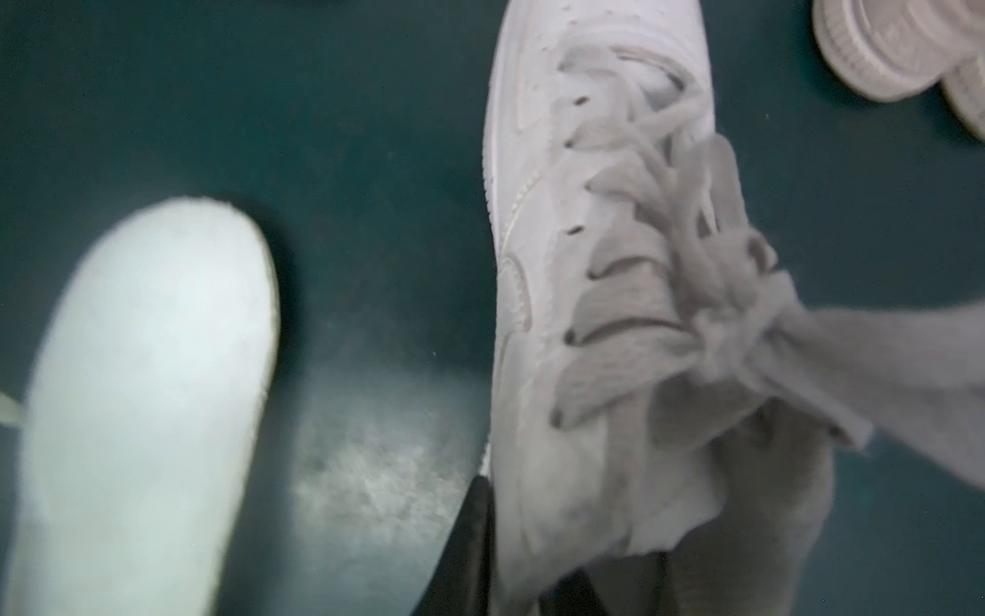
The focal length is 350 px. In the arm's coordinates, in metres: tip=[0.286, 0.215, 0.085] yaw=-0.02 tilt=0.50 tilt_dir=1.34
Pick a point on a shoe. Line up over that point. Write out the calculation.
Shoe: pixel (145, 401)
Where the gripper would land: (481, 417)
Error right in the image ≈ -0.141 m
Error up in the image ≈ 0.012 m
Image right, in the arm's axes = (cos(yaw), sin(yaw)) = (cos(-0.02), sin(-0.02)) = (1.000, -0.020)
Image up, in the arm's axes = (-sin(yaw), cos(yaw)) = (0.020, 1.000)
Move = error right × image right + error up × image up = -0.141 × (1.000, -0.020) + 0.012 × (0.020, 1.000) = (-0.141, 0.015) m
New position = tip + move = (0.286, 0.215) + (-0.141, 0.015) = (0.145, 0.230) m
Length of the move = √((-0.141)² + 0.015²) = 0.142 m
Lined up already (within 0.02 m)? 0.142 ≥ 0.02, so no
